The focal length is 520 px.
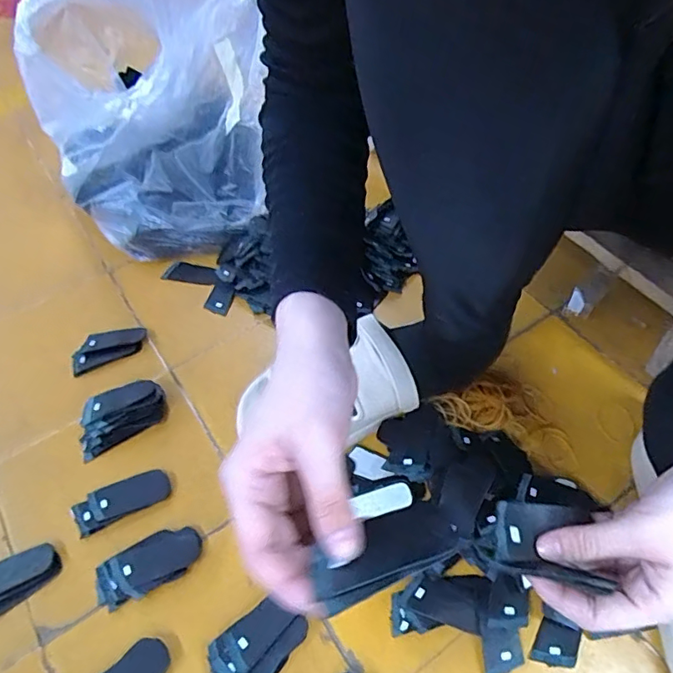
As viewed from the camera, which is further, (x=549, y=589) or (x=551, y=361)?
(x=551, y=361)

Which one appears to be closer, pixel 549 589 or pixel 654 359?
pixel 549 589

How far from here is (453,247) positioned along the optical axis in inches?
13.71

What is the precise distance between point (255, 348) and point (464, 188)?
13.61 inches

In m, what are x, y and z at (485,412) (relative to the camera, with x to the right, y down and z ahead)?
(0.152, 0.078, 0.510)

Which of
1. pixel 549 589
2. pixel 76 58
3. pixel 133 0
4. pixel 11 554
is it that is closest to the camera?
pixel 549 589

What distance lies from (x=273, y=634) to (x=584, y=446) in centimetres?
33.4

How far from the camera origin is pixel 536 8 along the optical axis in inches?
11.19

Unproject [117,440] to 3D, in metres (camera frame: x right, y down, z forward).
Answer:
(-0.221, 0.108, 0.545)

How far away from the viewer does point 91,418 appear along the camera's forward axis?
0.54 metres

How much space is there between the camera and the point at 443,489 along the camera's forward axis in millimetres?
445

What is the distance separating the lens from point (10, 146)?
966mm

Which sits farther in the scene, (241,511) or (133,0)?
(133,0)

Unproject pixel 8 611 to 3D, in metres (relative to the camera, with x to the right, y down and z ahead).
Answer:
(-0.279, 0.237, 0.454)

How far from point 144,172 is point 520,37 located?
524 millimetres

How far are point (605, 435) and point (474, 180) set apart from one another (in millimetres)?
317

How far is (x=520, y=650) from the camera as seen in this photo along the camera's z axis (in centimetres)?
38.4

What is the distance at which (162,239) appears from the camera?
681 mm

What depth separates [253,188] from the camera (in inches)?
27.46

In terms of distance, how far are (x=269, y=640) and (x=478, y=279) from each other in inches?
12.58

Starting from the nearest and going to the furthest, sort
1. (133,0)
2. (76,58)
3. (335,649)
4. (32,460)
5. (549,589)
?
(549,589)
(335,649)
(32,460)
(133,0)
(76,58)

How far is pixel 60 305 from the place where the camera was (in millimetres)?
683

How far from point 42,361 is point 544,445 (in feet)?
1.87
